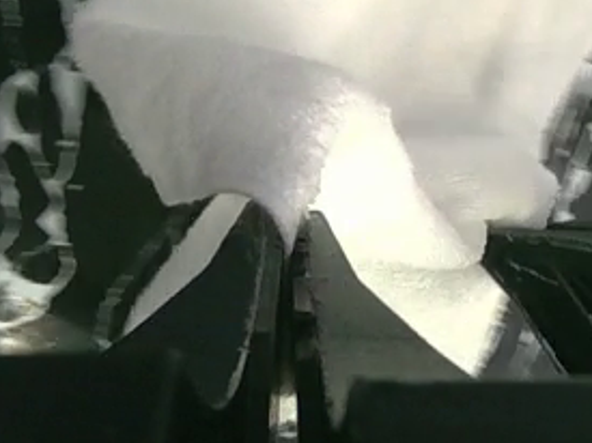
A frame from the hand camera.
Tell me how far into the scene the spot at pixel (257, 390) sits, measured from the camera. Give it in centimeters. 7.8 centimeters
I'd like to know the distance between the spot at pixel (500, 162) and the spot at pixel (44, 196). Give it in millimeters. 184 millimeters
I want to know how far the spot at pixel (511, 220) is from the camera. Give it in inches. 12.8 inches
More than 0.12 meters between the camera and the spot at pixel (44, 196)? Yes
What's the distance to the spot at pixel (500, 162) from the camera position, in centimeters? 33.9 centimeters
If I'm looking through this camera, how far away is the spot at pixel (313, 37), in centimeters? 26.1 centimeters
